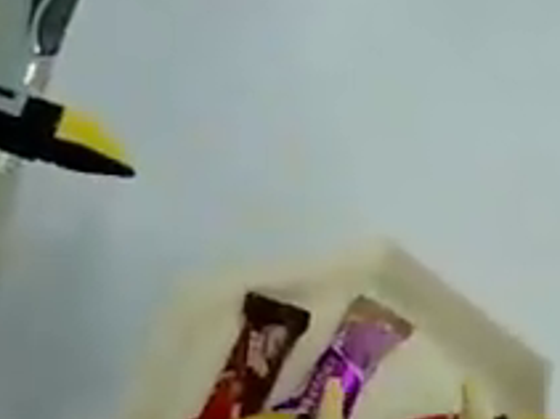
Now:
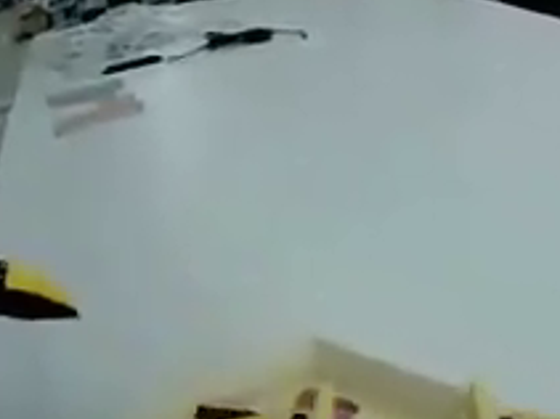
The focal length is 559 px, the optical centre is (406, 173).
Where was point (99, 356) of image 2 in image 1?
[157, 209]
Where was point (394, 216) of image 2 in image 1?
[504, 115]
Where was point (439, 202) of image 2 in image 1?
[554, 113]
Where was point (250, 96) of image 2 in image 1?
out of view
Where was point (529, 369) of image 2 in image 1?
out of view
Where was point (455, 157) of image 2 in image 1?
out of view
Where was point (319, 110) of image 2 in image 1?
out of view
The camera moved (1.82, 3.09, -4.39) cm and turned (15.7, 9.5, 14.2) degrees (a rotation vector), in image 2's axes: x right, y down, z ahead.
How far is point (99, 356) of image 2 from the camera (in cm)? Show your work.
Same point in image 1: (157, 209)
Lens distortion: too large to triangulate
Estimated depth ≈ 34.4 cm
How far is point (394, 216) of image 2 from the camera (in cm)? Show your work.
Same point in image 1: (504, 115)
Lens distortion: small
With the camera's turn undone = (504, 115) rotated by (-15.7, -9.5, -14.2) degrees = (413, 257)
Parallax in y = 257 − 216 = 41 px
Pixels from centre = 257 − 173 = 84 px
Depth = (focal length × move down − pixels from centre × move ahead) ÷ parallax = (559 × 3.09 − 84 × (-4.39)) ÷ 41 = (1727.31 − (-368.76)) ÷ 41 = 2096.07 ÷ 41 = 51.1 cm
